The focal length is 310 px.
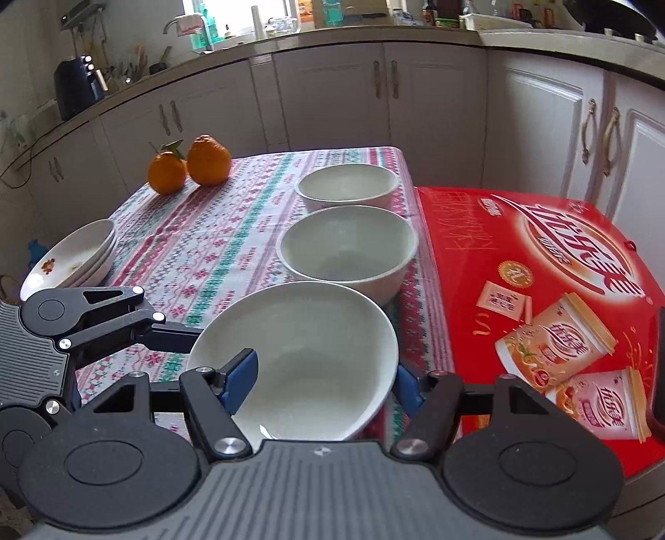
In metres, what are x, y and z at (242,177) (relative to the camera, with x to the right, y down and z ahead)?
(-0.142, -0.192, 0.516)

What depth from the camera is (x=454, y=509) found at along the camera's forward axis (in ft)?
0.127

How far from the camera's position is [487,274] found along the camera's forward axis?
11.01 inches

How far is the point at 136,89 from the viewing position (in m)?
0.881

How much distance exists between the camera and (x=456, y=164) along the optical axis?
3.489 ft

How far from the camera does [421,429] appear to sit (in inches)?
2.46

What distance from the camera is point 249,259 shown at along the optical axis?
32.7 cm

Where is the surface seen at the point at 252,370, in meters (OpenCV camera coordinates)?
(-0.030, 0.037, 0.128)

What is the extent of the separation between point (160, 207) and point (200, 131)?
76.0 centimetres

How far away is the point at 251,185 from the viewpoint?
48.5 cm

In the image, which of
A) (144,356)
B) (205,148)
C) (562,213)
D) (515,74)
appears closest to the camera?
(144,356)

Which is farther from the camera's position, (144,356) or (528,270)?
(528,270)

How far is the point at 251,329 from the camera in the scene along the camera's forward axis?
170 millimetres

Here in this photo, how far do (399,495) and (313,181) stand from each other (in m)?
0.348

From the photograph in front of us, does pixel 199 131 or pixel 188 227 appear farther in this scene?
pixel 199 131

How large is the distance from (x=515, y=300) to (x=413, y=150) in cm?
97.2

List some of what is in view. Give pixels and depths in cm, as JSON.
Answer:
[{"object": "red box", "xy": [540, 291], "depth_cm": 25.2}]

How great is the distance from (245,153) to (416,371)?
3.906 ft
